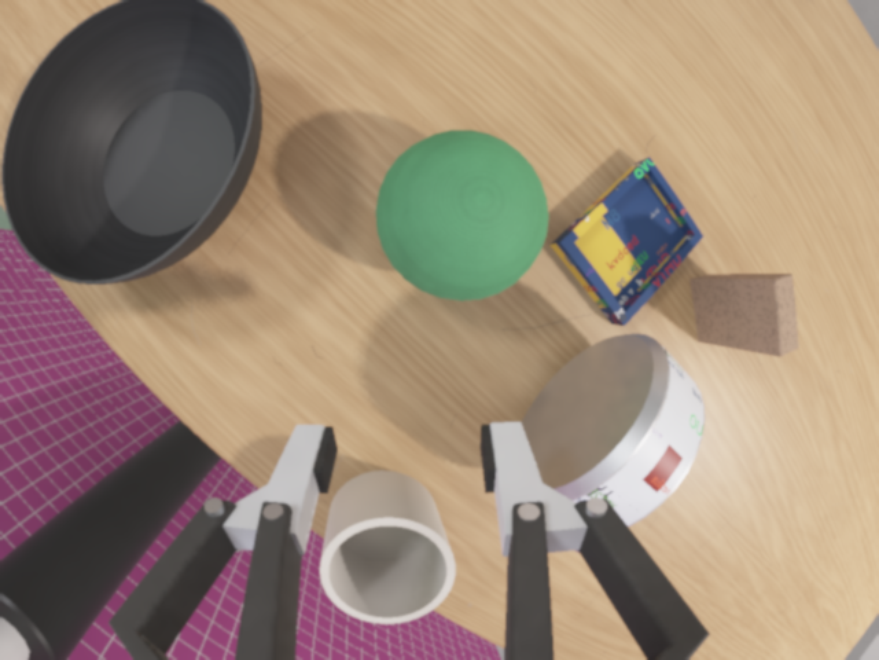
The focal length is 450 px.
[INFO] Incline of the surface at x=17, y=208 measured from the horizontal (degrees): 88
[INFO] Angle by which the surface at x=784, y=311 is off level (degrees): 2
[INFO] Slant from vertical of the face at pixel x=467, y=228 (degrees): 69
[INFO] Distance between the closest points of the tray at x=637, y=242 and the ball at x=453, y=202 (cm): 2.2
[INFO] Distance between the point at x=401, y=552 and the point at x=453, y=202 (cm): 17.2
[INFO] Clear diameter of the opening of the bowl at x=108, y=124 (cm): 11.7
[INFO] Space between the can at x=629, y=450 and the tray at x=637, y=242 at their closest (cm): 1.5
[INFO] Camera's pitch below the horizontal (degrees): 80
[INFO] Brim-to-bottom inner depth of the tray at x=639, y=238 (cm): 0.8
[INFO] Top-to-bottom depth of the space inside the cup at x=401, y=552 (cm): 4.6
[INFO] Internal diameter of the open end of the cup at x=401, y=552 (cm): 4.8
